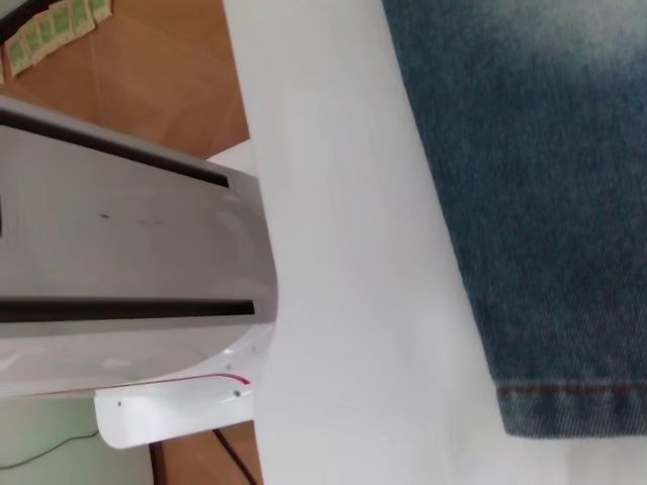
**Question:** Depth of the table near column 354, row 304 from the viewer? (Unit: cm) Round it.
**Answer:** About 24 cm

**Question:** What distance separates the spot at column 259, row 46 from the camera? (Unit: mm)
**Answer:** About 274 mm

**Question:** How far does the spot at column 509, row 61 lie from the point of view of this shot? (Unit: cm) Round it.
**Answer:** About 22 cm

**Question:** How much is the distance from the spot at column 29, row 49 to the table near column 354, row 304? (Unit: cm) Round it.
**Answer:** About 161 cm

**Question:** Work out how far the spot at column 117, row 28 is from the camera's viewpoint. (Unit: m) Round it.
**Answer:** About 1.41 m

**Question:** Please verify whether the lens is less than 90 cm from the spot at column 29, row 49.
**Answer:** No

